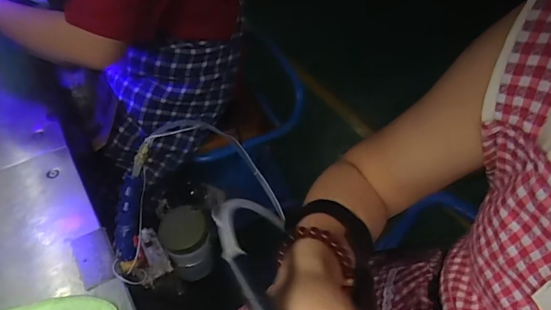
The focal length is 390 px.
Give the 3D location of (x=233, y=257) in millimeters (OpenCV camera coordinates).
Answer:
(-20, 49, 189)

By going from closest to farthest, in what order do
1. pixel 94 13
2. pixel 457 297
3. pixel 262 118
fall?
pixel 457 297 < pixel 94 13 < pixel 262 118

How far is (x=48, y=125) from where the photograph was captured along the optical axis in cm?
72.9

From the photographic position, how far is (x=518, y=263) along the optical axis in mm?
239

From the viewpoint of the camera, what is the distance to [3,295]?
0.522 metres

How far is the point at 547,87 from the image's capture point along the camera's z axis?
0.692ft

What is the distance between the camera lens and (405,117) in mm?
332

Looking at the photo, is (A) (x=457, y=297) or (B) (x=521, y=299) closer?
(B) (x=521, y=299)

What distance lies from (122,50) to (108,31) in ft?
0.380

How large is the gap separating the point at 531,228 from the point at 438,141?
0.084 metres

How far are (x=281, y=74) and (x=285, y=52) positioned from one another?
0.402ft

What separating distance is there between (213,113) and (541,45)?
0.752m

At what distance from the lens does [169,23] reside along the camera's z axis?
77.5 cm

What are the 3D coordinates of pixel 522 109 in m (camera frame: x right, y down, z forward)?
(0.141, -0.026, 0.225)

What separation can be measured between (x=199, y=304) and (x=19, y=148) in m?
0.421

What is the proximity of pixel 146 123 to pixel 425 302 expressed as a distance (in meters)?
0.694

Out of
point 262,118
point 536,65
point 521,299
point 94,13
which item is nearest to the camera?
point 536,65

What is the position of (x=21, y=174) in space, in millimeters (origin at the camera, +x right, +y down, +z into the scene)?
(-427, 32, 663)

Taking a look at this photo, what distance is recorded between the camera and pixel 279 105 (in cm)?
104.6

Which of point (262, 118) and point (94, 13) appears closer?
point (94, 13)

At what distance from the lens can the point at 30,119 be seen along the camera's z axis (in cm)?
76.7

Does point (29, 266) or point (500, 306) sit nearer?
point (500, 306)

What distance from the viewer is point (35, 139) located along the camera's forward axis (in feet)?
2.351
